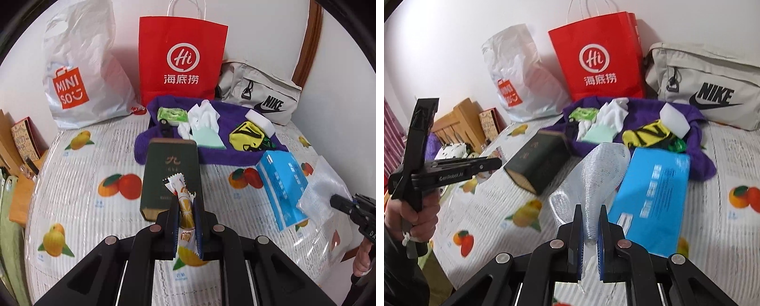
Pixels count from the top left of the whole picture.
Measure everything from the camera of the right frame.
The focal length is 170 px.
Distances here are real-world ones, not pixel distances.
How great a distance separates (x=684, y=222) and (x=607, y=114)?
0.291 m

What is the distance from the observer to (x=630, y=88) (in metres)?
0.439

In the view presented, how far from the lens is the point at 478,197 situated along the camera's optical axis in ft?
1.256

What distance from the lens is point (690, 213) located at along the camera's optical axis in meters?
0.196

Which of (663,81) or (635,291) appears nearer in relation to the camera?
(635,291)

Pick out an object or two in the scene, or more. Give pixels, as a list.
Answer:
- clear mesh-textured plastic bag (601, 168)

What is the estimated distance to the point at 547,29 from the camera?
514 mm

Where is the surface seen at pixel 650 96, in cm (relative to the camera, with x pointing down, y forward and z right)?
(-17.6, 47.3, 23.3)

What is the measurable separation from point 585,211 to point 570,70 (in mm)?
464

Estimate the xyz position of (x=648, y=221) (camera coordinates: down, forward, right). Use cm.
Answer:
(7.2, 16.1, 8.1)

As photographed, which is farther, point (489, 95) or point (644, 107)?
point (489, 95)

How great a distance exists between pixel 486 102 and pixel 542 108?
22.09 inches

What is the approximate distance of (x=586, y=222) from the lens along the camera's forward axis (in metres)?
0.116

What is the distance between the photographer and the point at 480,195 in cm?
38.8

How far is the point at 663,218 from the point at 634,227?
0.111 ft

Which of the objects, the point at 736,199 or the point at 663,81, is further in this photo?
the point at 663,81

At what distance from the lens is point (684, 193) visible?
17.0 cm

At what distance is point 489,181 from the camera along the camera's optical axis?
0.414 m
